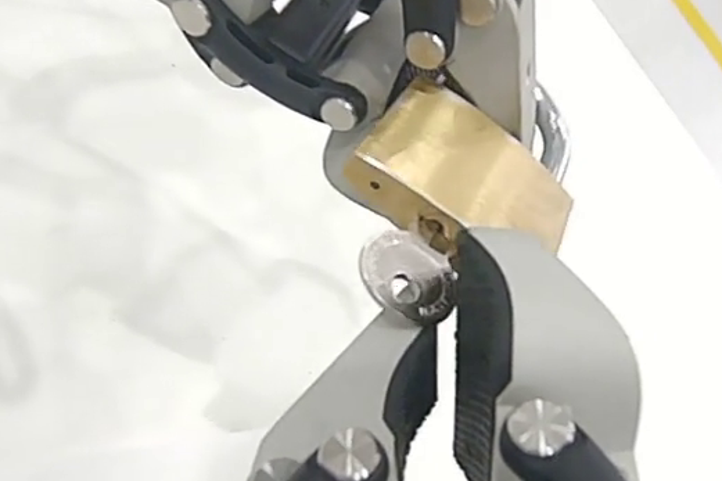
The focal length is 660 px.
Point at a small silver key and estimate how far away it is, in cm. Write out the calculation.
Location: (403, 276)
Edges: (360, 254), (452, 300)
Size in the image = √((452 - 360)² + (300 - 254)²) = 103 px
Real size ≈ 1.8 cm
Distance = focal length × real size / size in the image = 660 × 1.8 / 103 = 11.5 cm
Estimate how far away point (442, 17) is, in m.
0.12
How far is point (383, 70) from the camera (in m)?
0.14
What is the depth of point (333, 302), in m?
0.26
